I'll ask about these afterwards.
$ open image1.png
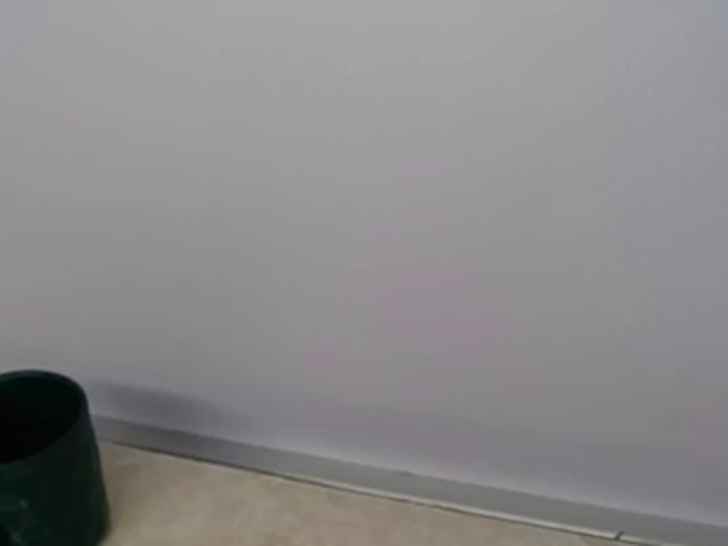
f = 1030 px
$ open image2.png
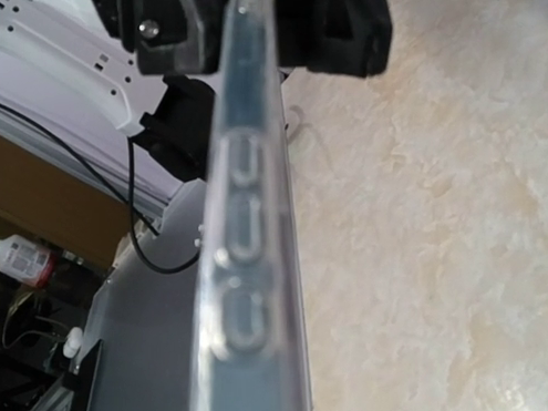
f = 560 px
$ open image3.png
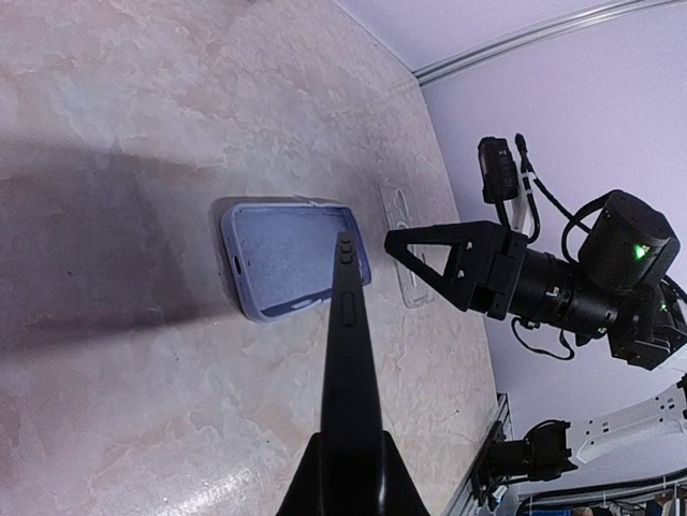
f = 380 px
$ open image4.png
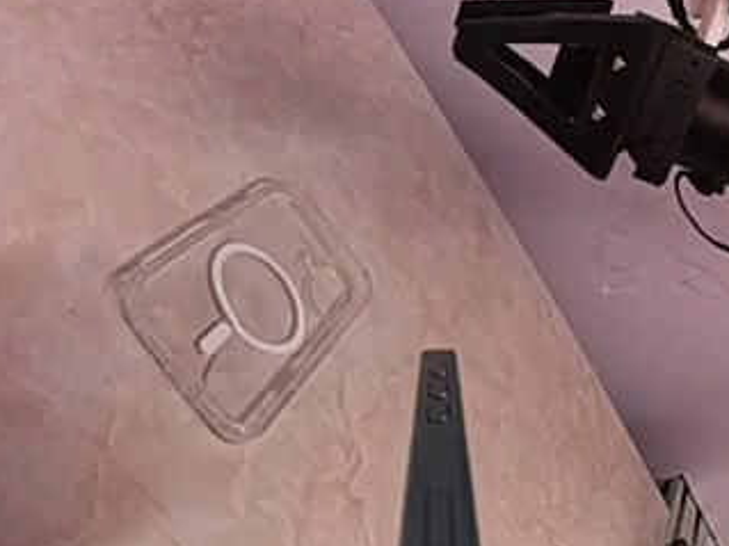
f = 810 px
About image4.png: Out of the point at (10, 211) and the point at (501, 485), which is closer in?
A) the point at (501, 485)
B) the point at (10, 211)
B
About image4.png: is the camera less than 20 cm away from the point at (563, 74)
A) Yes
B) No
B
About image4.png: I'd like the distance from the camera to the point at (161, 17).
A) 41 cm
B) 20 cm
A
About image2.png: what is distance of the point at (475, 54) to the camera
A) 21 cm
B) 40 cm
B
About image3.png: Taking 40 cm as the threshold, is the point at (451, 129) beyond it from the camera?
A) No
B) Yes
B
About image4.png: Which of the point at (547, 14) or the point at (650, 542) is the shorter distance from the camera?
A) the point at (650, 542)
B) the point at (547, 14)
B
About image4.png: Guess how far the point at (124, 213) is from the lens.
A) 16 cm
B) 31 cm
B
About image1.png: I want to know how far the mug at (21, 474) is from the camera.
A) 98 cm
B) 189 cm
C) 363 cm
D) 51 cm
D
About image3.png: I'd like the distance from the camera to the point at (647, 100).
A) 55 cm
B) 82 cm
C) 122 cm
A
